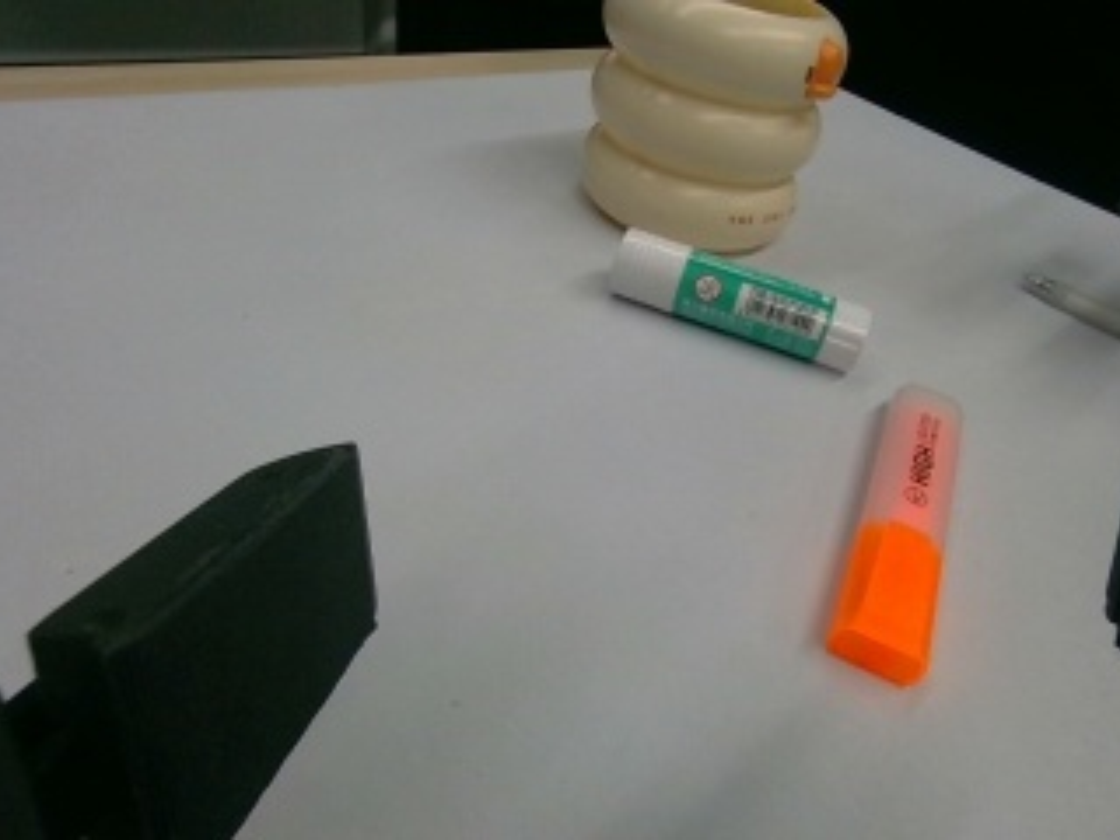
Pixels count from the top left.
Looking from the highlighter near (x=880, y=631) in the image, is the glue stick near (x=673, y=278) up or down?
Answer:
Up.
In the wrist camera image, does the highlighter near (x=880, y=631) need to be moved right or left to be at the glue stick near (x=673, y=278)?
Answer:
Left.
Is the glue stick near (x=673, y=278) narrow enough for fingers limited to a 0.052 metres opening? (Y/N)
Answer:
Y.
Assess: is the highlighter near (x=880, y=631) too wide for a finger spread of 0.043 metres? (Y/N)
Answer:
N.
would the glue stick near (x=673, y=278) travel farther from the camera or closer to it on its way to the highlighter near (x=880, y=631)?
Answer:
Closer.
